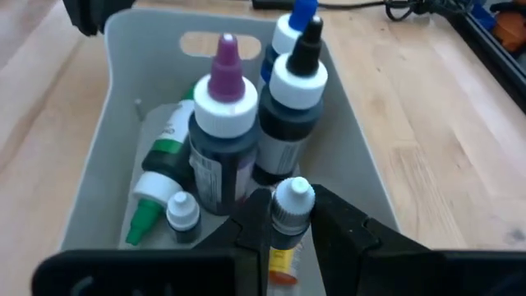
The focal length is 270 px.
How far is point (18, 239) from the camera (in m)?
0.16
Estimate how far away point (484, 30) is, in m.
0.38
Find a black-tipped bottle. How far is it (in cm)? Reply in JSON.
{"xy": [291, 105], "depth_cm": 13.1}
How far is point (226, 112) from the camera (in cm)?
10.8
